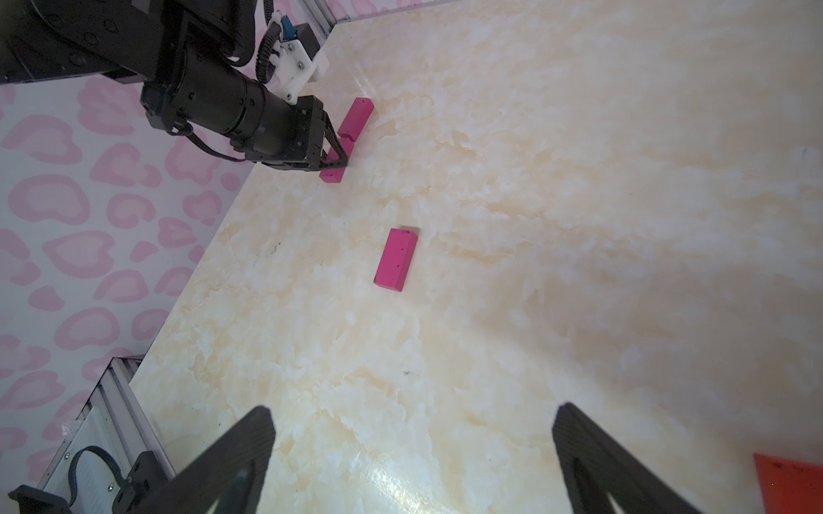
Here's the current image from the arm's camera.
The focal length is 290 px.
Q1. what sideways move puts the gripper in line with the red block seen at column 392, row 268 (cm)? Format: JSON Count left as positive.
A1. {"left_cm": 1.8}

Q2. Would the red block seen at column 392, row 268 remain out ahead of the end effector after it moves 45 centimetres forward? Format: JSON
A2. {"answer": false}

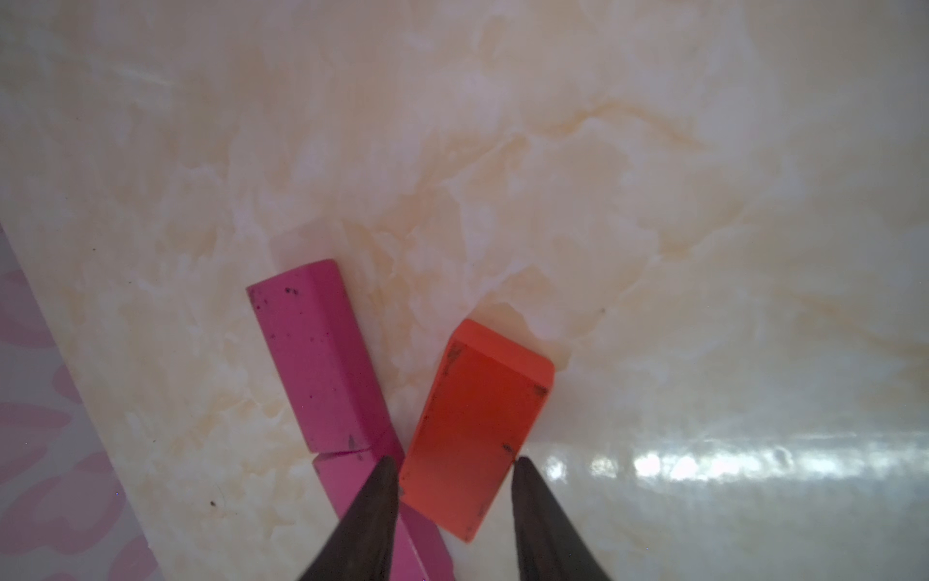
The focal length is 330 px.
Q3. what sideways move puts the gripper in line with the wood block seen at column 491, row 386 (cm)? Format: JSON Positive means left.
A3. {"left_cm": -1.0}

Q4. Would the magenta block seen at column 301, row 305 remain out ahead of the end effector after it moves 5 centimetres forward? Format: JSON
A4. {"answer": false}

